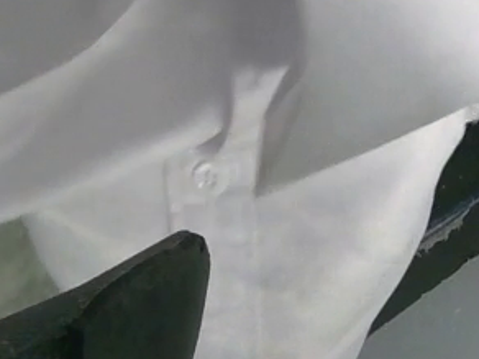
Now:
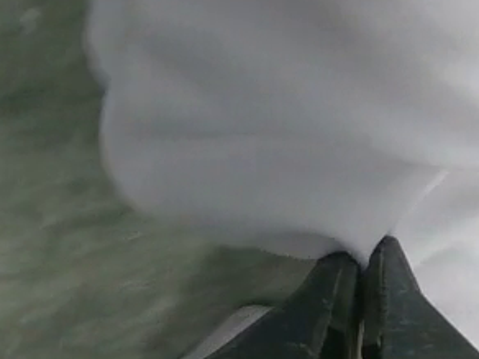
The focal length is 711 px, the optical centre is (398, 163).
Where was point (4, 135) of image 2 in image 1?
out of view
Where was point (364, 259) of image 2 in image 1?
on the gripper
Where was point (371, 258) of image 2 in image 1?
on the gripper
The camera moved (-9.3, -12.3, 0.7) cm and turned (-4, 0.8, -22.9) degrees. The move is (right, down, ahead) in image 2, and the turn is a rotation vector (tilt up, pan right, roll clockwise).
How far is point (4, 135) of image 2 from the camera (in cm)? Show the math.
Match in image 1: out of view, so can't triangulate
Estimated depth: about 12.4 cm
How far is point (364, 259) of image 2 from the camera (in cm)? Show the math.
Match in image 1: it moves with the camera, so can't triangulate
Estimated depth: about 12.5 cm
